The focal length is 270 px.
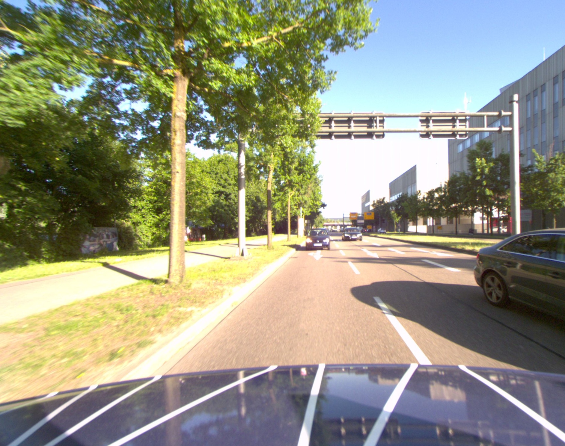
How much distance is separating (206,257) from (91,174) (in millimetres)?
6648

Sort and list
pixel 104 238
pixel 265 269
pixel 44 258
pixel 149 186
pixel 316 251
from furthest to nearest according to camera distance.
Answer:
pixel 149 186, pixel 104 238, pixel 316 251, pixel 44 258, pixel 265 269

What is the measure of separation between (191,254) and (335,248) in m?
9.61

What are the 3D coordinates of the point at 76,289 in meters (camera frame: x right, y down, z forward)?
(-5.16, 1.70, 7.82)

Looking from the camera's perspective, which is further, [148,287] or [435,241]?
[435,241]

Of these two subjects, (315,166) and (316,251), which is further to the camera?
(315,166)

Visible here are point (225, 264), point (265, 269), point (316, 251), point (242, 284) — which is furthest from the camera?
point (316, 251)

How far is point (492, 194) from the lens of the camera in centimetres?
2947

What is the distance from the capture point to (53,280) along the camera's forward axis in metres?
8.95

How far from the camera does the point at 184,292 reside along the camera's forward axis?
6349 millimetres

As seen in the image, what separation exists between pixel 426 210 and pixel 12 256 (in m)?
59.0

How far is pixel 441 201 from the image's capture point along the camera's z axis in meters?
43.2

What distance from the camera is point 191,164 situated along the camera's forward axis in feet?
87.3

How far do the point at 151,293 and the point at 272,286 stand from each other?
292 cm

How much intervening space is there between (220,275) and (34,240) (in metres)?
11.0

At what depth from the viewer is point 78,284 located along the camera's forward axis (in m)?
8.46

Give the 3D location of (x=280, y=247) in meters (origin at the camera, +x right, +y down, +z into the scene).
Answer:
(-0.03, 1.78, 20.08)

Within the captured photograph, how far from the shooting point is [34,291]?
7.60 m

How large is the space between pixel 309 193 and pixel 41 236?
2825 centimetres

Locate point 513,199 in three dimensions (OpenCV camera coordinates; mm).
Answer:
(10322, -1044, 10807)

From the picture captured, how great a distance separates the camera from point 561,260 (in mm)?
4237

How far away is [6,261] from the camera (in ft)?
42.2

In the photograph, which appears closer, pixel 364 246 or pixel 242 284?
pixel 242 284
